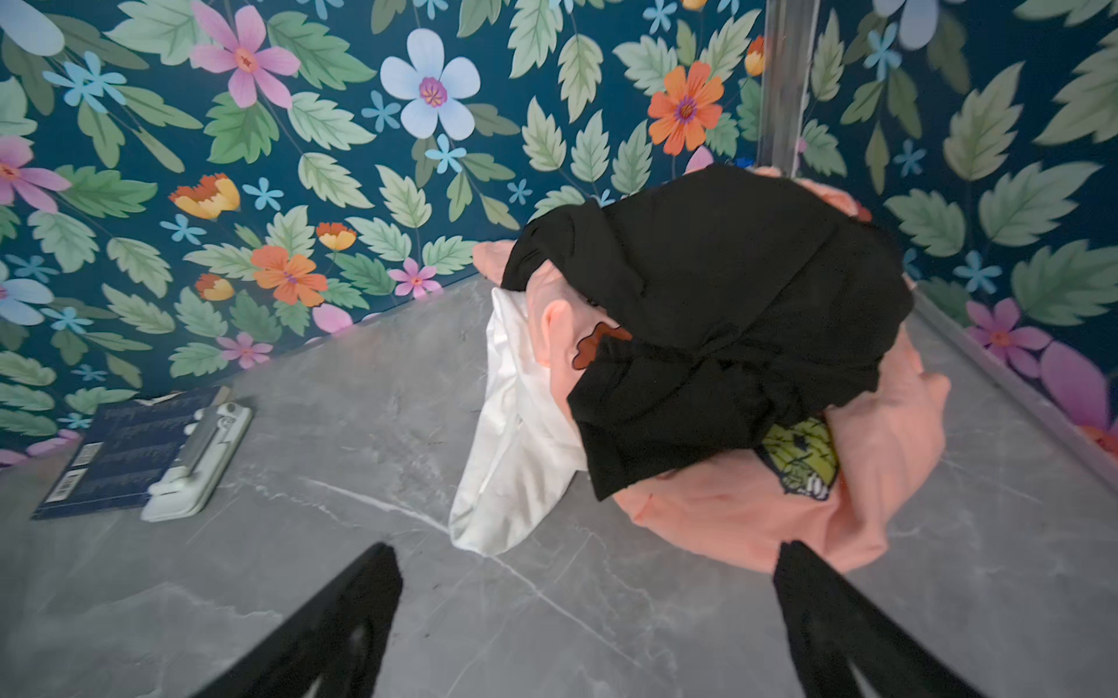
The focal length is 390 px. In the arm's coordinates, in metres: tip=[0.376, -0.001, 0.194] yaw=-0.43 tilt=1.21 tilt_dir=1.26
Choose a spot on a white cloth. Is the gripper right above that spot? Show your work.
White cloth: at (526, 454)
Going straight down, the gripper lands at: (677, 642)
Gap right in the picture ≈ -0.087 m
Gap up in the picture ≈ 0.106 m
Picture right, in the arm's axes = (cos(yaw), sin(yaw)) = (cos(-0.43), sin(-0.43)) = (0.909, -0.417)
Picture up, in the arm's axes = (-sin(yaw), cos(yaw)) = (0.417, 0.909)
Move = gap right × picture right + gap up × picture up = -0.087 × (0.909, -0.417) + 0.106 × (0.417, 0.909) = (-0.035, 0.133) m
Target = tip + move = (0.376, -0.001) + (-0.035, 0.133) = (0.341, 0.132) m
Length of the move = √((-0.035)² + 0.133²) = 0.138 m
Lined up (within 0.02 m)? 0.138 ≥ 0.02, so no
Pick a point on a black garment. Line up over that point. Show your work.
Black garment: at (754, 289)
Going straight down, the gripper lands at: (677, 642)
Gap right in the picture ≈ 0.088 m
Gap up in the picture ≈ 0.161 m
Picture right, in the arm's axes = (cos(yaw), sin(yaw)) = (cos(-0.43), sin(-0.43)) = (0.909, -0.417)
Picture up, in the arm's axes = (-sin(yaw), cos(yaw)) = (0.417, 0.909)
Move = gap right × picture right + gap up × picture up = 0.088 × (0.909, -0.417) + 0.161 × (0.417, 0.909) = (0.147, 0.110) m
Target = tip + move = (0.376, -0.001) + (0.147, 0.110) = (0.523, 0.109) m
Length of the move = √(0.147² + 0.110²) = 0.184 m
Lined up before the move (within 0.02 m)? 0.184 ≥ 0.02, so no
